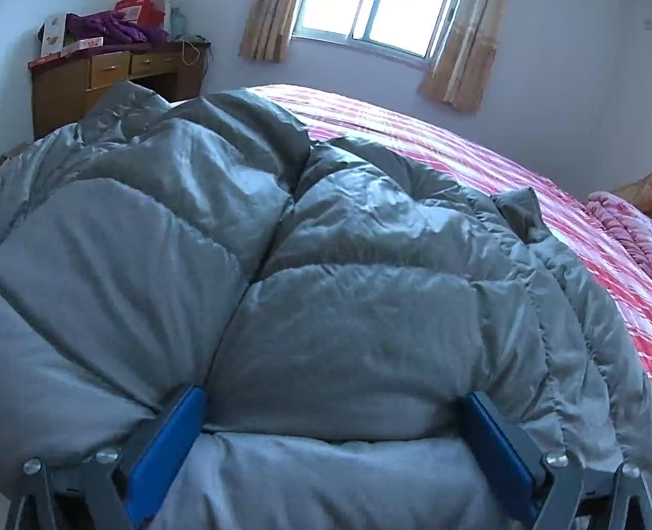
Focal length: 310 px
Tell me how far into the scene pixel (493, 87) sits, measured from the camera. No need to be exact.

Looks like 1.64m.

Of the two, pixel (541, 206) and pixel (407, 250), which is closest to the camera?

Pixel (407, 250) is the nearer one.

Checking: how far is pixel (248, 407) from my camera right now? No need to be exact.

The camera is 0.09m from pixel (248, 407).

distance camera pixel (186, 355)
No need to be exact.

About 0.09m from the camera.

